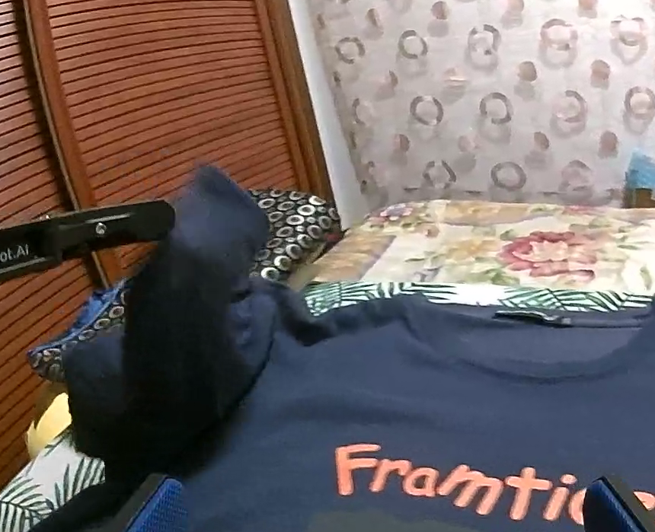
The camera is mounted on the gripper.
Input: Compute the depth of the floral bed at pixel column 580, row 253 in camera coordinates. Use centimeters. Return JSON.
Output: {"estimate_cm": 100.8}
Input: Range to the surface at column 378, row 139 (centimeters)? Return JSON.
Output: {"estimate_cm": 221.8}
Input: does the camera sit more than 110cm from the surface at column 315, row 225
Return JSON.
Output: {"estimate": false}
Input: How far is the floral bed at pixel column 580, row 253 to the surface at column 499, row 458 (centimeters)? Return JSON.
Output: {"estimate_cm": 93.9}
